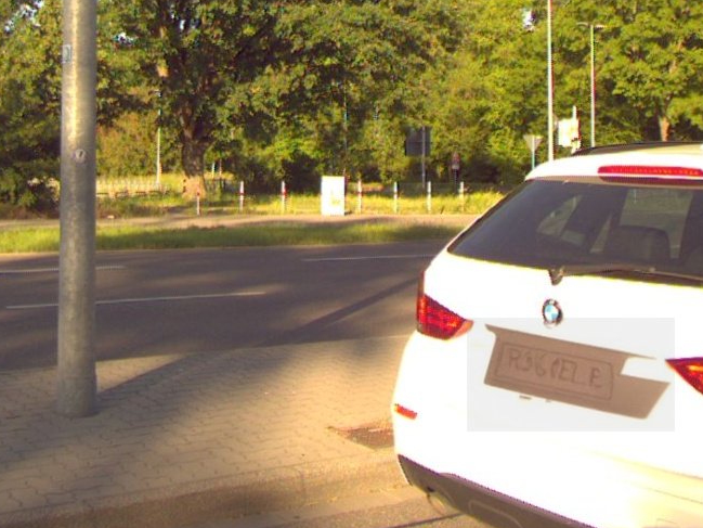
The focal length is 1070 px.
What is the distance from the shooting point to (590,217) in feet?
10.4

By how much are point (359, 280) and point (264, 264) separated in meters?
10.7

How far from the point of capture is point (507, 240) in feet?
10.4

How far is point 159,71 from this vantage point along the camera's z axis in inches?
1714

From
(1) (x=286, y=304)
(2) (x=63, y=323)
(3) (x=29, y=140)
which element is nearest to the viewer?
(2) (x=63, y=323)

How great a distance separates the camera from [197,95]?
4132 centimetres

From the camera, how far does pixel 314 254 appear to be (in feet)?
51.3

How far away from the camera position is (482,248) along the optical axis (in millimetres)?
3237

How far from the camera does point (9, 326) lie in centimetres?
844

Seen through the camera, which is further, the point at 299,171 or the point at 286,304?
the point at 299,171

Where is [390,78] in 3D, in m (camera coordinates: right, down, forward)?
(1.52, -7.23, 43.52)

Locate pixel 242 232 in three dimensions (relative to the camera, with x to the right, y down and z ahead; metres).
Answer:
(-2.11, -0.57, 20.39)

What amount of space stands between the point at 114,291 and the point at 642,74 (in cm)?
7226

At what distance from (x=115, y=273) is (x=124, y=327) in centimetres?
407

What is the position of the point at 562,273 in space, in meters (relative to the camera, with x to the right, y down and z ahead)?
(0.55, 0.02, 2.97)

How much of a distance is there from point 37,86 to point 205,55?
52.6 ft

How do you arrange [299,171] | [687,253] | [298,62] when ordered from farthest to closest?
[299,171] → [298,62] → [687,253]

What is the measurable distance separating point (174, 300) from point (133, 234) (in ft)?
28.8

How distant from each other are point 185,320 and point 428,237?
5927 mm

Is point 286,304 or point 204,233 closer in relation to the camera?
point 286,304

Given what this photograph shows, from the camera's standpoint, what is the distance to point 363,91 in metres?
45.3

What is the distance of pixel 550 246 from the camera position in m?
3.07
